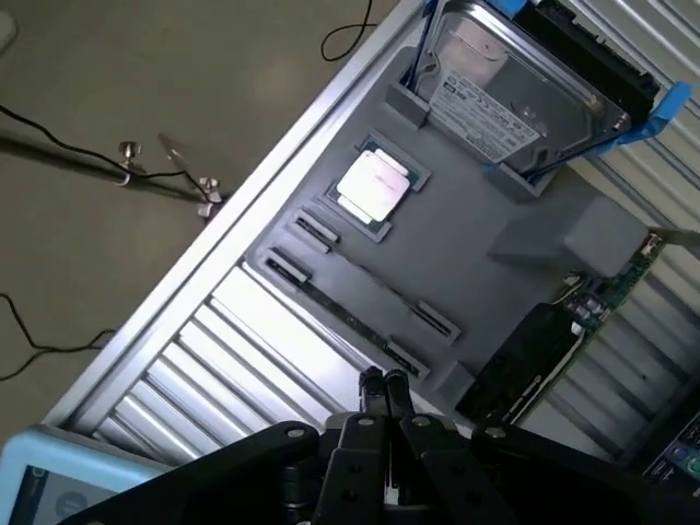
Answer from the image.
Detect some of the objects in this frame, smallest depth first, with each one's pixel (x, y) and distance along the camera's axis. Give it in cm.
silver hard drive: [485, 81], 21.7 cm
light blue tablet: [48, 475], 29.7 cm
gray plastic tray: [426, 282], 32.3 cm
black metal pole: [16, 144], 36.4 cm

